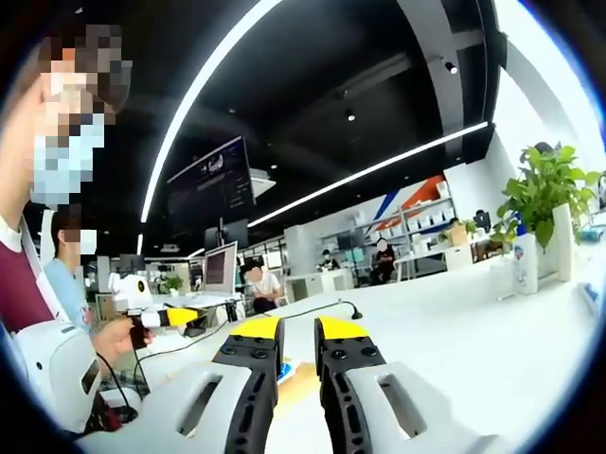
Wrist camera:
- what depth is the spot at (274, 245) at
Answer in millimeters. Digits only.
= 6524
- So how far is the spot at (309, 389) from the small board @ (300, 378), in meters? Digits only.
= 0.036
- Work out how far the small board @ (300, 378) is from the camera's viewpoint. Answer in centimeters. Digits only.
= 26.9
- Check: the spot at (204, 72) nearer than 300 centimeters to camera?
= yes
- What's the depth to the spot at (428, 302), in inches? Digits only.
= 20.5
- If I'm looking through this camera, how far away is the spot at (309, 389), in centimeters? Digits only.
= 23.6
